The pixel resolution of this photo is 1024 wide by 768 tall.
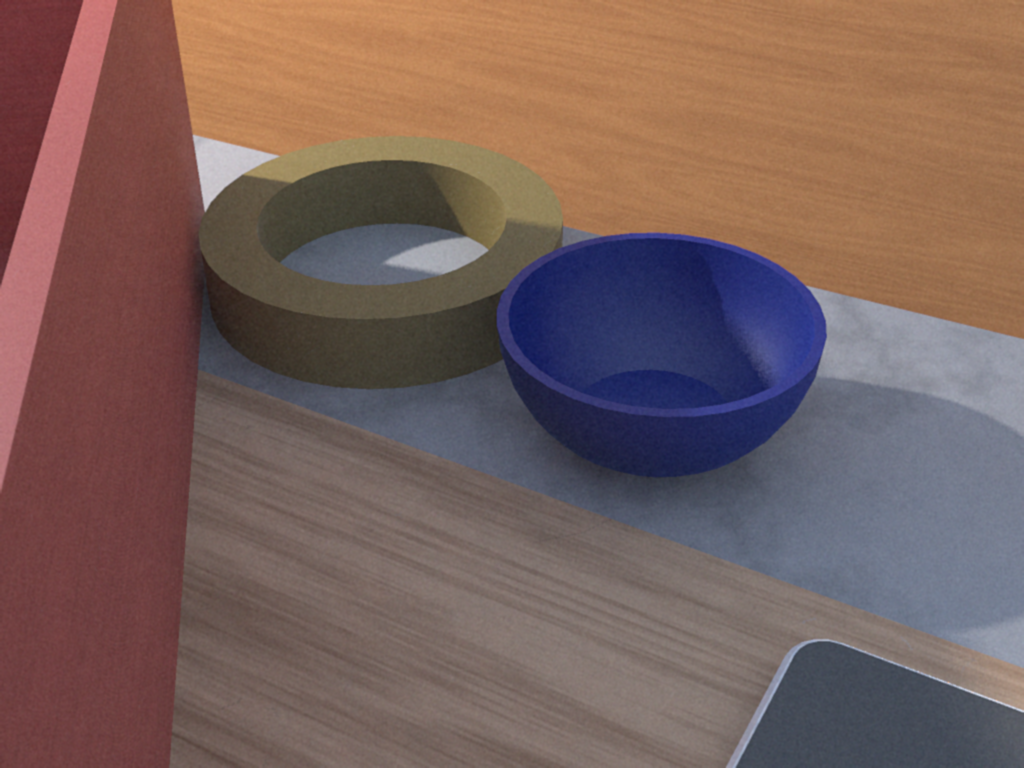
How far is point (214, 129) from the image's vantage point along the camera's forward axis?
80.1cm

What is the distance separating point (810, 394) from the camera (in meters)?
0.390

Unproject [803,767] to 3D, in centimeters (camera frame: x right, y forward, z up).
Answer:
(5.8, 27.7, -7.7)

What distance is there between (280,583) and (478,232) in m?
0.164

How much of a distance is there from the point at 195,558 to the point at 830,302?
208 millimetres

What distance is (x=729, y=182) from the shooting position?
66.4 centimetres

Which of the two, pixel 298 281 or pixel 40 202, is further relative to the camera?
pixel 298 281

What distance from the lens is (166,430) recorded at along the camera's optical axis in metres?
0.327

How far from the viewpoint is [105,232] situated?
26.9 cm

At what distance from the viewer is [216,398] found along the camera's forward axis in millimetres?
390

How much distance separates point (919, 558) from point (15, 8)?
0.969 ft

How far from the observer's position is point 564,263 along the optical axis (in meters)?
0.382

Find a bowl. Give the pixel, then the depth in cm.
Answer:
[660,349], 39.4 cm

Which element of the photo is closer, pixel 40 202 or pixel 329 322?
pixel 40 202

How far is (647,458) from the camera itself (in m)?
0.335

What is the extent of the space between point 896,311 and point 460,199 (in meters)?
0.143

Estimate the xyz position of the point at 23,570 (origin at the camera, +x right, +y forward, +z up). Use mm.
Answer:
(-65, 184, -25)

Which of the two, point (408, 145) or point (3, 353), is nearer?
point (3, 353)
